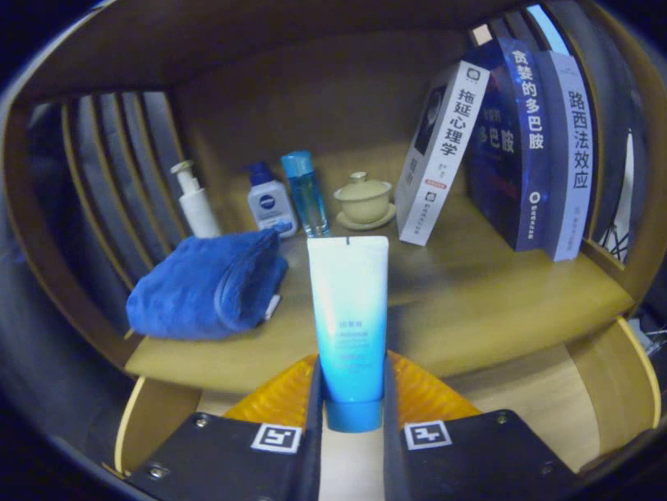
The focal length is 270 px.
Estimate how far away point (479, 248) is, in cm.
28.0
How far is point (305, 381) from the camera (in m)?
0.111
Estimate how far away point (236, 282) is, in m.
0.225
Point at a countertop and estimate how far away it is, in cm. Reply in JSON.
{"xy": [512, 308], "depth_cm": 19.2}
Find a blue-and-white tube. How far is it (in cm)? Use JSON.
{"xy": [350, 324], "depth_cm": 12.1}
